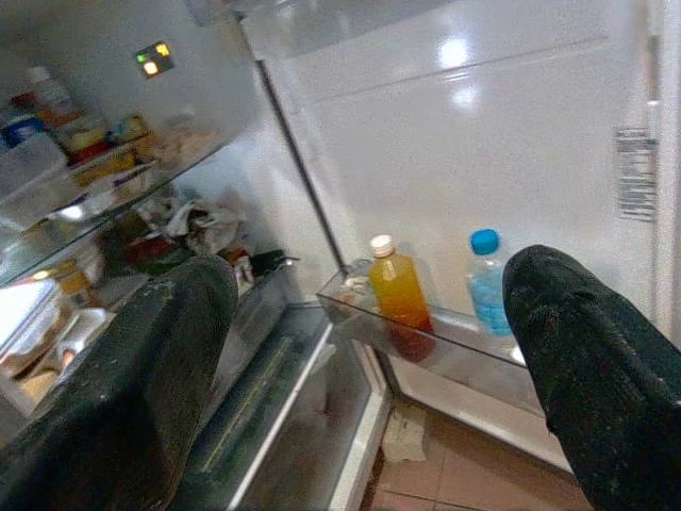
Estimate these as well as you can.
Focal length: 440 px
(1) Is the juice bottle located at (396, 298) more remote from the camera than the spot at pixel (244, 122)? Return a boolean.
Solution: False
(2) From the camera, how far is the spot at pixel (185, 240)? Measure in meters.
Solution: Seen from the camera, the spot at pixel (185, 240) lies at a depth of 0.779 m.
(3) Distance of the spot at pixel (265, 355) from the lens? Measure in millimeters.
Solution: The estimated depth of the spot at pixel (265, 355) from the camera is 830 mm.
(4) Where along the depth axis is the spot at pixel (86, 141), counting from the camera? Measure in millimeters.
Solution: In this image, the depth of the spot at pixel (86, 141) is roughly 797 mm.
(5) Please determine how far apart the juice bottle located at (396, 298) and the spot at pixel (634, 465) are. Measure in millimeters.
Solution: Measured point to point, the juice bottle located at (396, 298) and the spot at pixel (634, 465) are 526 mm apart.
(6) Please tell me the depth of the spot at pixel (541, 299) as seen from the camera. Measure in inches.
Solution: In camera coordinates, the spot at pixel (541, 299) has a depth of 3.3 in.
